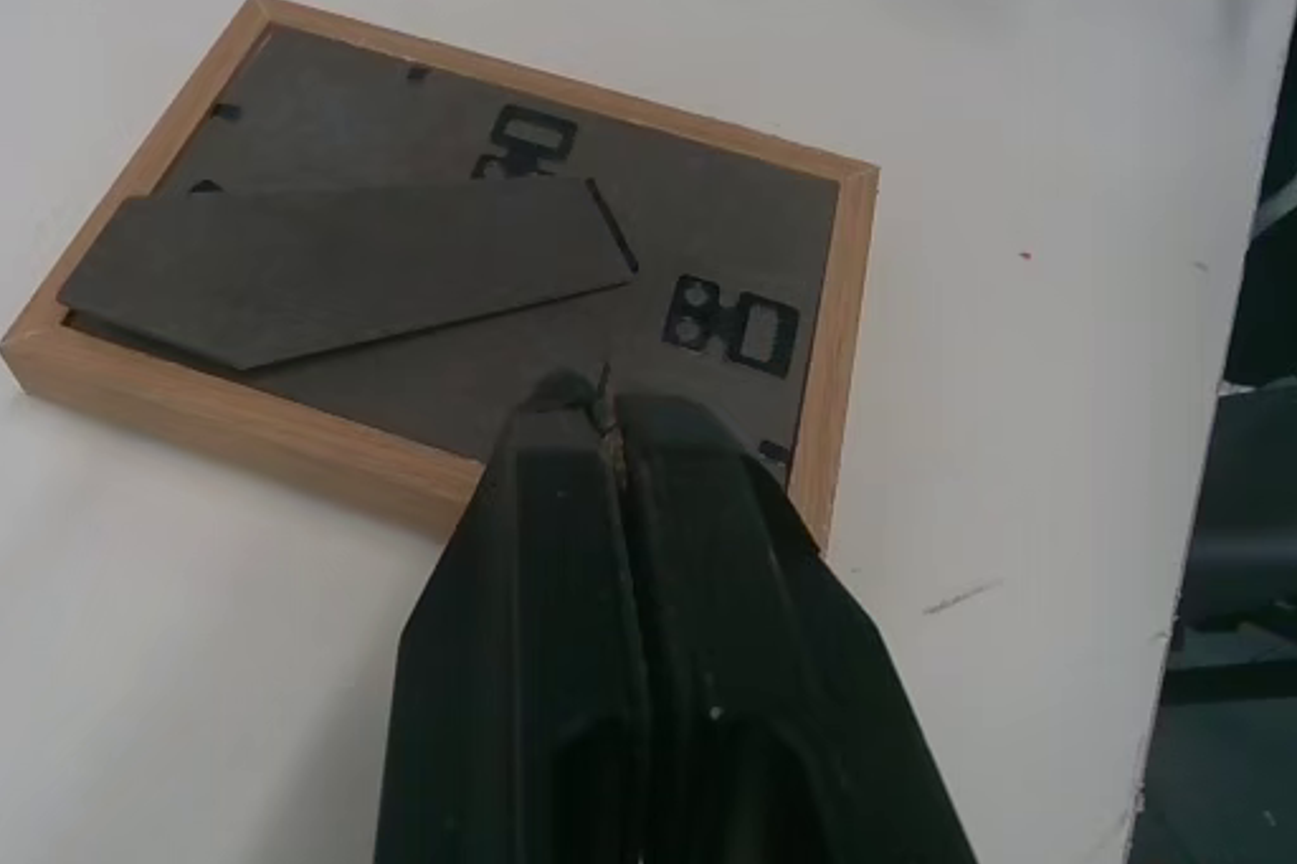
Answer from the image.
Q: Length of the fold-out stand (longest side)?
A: ~9.9 cm
